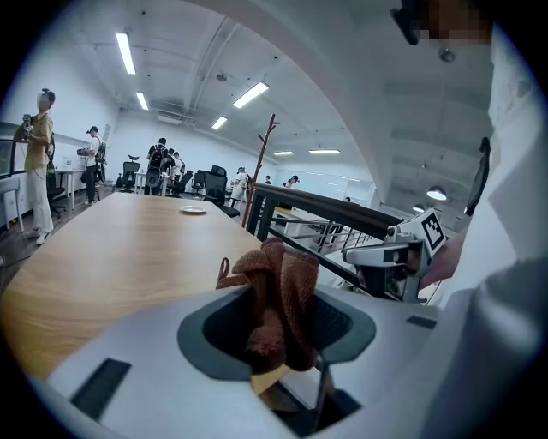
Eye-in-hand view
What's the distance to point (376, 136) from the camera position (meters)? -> 1.398 m.
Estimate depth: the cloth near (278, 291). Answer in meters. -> 0.090 m.
